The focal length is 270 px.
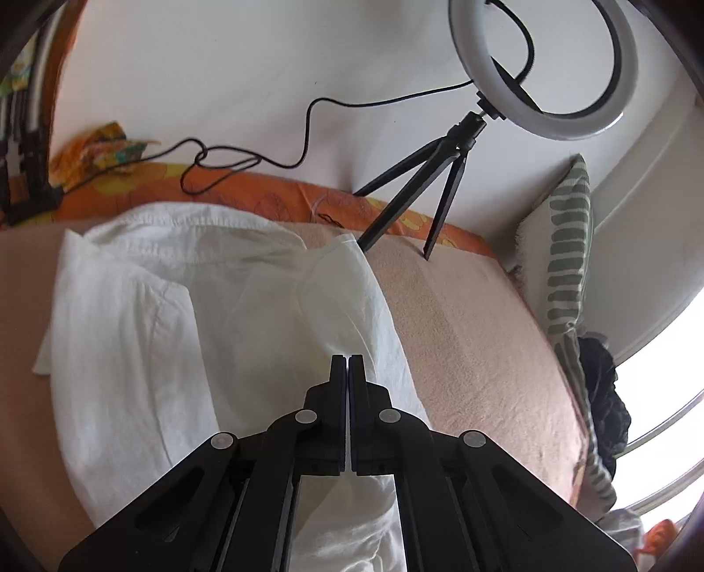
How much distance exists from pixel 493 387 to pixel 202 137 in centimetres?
42.1

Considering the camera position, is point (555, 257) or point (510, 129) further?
point (555, 257)

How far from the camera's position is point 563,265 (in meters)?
0.548

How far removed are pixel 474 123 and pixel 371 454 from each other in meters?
0.299

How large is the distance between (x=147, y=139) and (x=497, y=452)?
324mm

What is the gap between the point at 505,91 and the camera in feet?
0.569

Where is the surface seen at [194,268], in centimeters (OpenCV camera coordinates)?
(-10.3, -1.6, 16.1)

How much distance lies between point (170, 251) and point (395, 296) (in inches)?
8.18

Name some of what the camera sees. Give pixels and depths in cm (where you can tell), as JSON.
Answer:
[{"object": "small black tripod", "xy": [408, 192], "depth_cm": 26.0}, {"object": "shirt", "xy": [175, 317], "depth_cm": 11.1}, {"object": "ring light", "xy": [545, 66]}, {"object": "orange flowery sheet", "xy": [282, 193], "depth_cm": 27.9}, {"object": "striped pillow", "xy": [567, 255], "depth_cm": 53.6}]

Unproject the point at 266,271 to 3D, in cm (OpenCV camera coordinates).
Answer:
(-5.7, -1.4, 18.6)

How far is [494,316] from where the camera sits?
0.387 m

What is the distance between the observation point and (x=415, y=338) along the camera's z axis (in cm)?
25.1

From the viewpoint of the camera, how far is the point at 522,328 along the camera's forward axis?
0.435m

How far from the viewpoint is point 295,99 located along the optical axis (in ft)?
0.720

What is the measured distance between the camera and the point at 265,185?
272 millimetres

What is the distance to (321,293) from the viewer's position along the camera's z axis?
168 mm

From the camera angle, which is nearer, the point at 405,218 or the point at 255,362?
the point at 255,362

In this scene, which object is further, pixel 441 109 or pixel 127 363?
pixel 441 109
